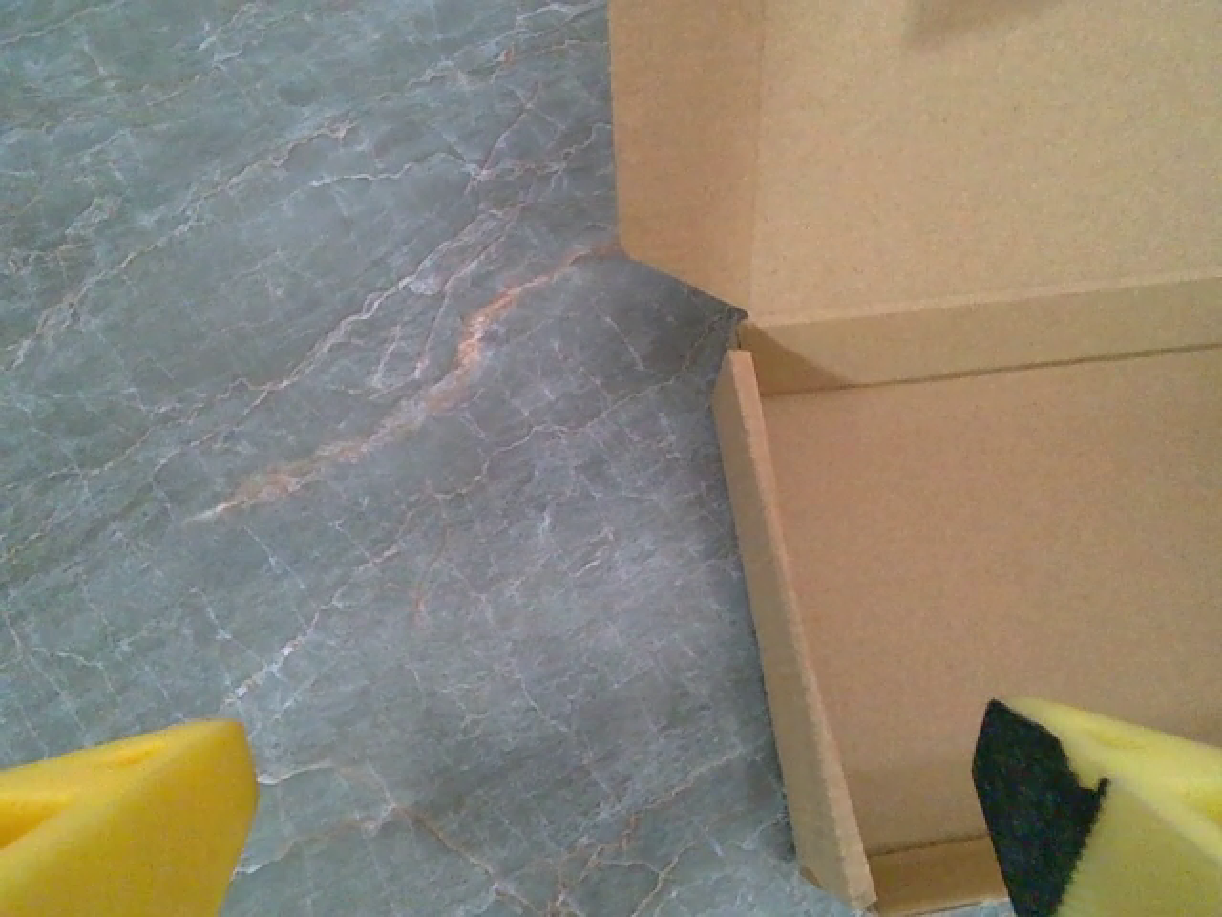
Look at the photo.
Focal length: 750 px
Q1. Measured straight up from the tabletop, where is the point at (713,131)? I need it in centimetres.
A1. 8.0 cm

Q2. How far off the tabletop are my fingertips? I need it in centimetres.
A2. 12.8 cm

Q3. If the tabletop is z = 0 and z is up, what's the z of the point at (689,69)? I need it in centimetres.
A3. 9.2 cm

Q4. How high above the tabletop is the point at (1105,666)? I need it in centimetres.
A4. 0.0 cm

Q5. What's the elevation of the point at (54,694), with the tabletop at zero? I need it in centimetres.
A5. 0.0 cm

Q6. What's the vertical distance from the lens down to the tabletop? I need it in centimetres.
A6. 22.7 cm

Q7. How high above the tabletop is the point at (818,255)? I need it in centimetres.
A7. 5.2 cm

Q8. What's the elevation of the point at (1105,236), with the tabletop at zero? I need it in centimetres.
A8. 5.1 cm

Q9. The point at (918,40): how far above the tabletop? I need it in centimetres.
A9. 9.3 cm

